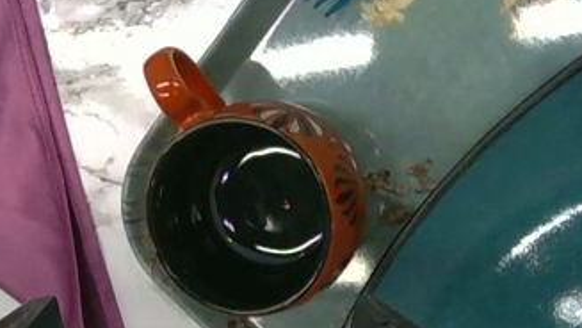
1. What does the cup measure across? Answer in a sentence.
Measured across, the cup comes to 7.9 cm.
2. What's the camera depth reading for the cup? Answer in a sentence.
The cup appears at a camera distance of 29.2 cm.
